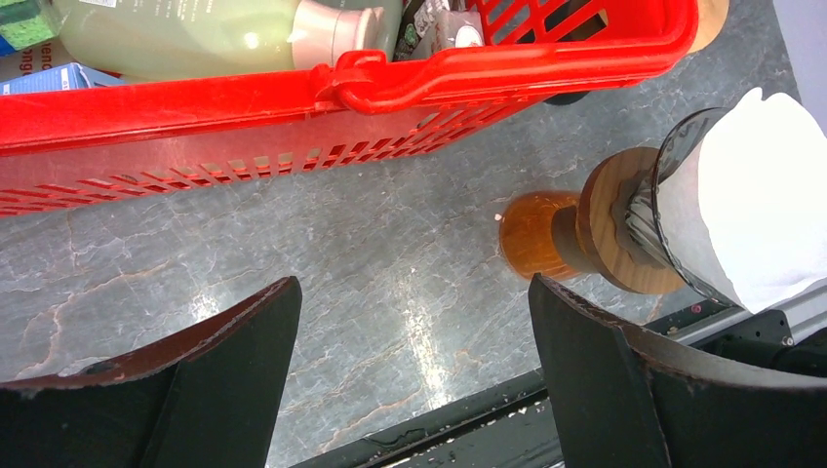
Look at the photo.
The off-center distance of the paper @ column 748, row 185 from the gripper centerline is 16 cm to the right.
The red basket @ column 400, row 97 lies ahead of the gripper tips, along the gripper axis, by 4 cm.
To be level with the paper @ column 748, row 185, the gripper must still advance 7 cm.
